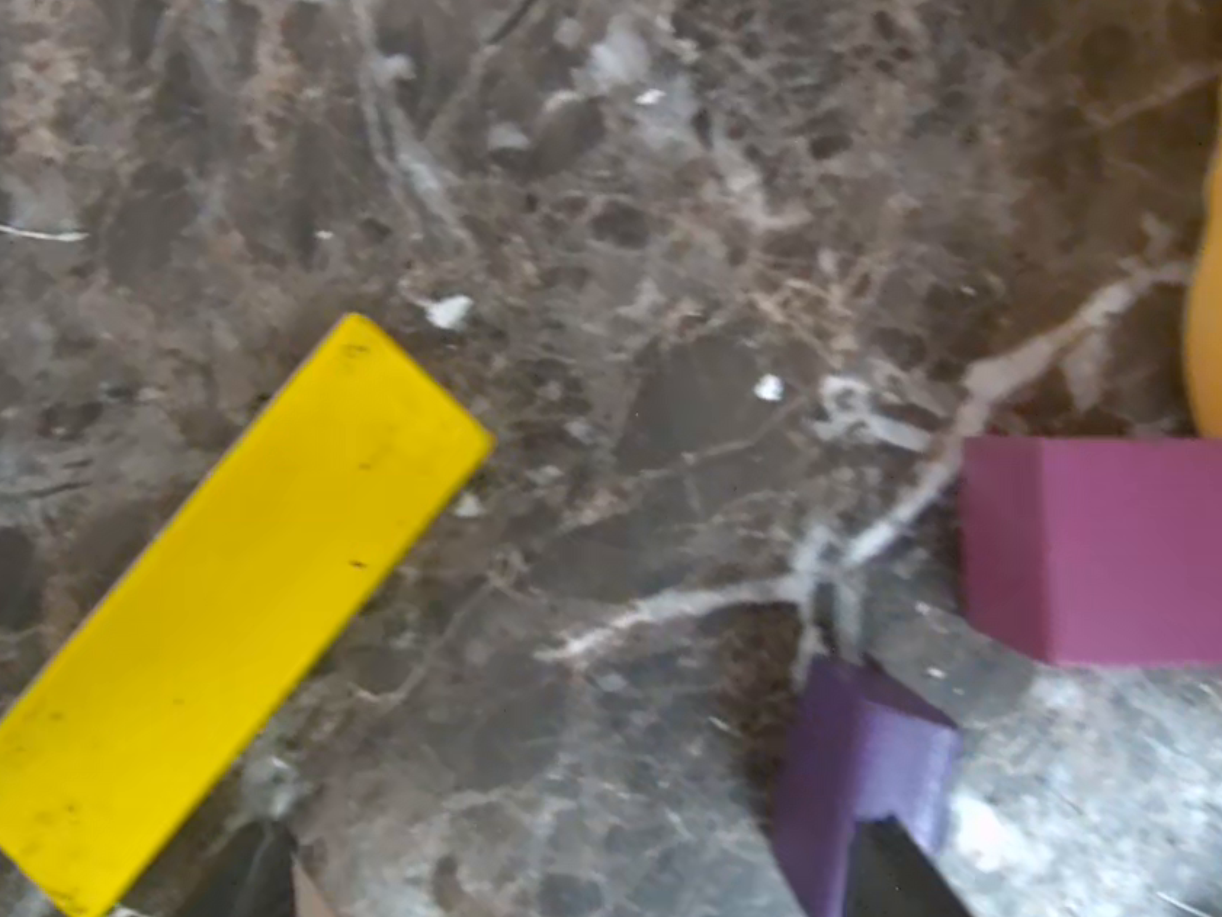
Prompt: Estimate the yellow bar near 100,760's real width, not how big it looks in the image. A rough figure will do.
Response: About 30 millimeters

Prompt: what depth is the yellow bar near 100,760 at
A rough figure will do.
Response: About 146 millimeters

